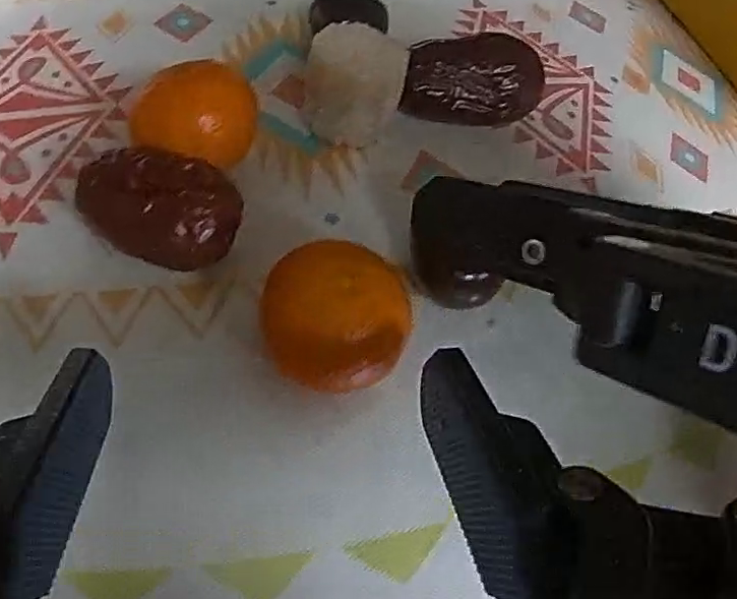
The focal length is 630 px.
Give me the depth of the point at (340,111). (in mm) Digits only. 176
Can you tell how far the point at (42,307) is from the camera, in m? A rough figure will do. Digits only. 0.15
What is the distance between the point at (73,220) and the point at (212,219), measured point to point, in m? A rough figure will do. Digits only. 0.05
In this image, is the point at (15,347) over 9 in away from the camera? No
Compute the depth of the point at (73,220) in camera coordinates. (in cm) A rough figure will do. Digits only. 16
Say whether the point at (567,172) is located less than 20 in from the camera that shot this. Yes
